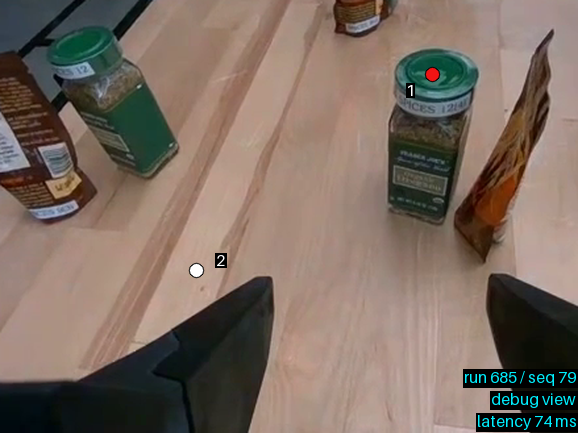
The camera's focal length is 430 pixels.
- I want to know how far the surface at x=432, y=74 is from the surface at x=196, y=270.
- 7.7 inches.
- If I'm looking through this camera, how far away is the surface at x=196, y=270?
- 11.8 inches.
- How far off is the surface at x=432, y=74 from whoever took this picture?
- 8.7 inches.
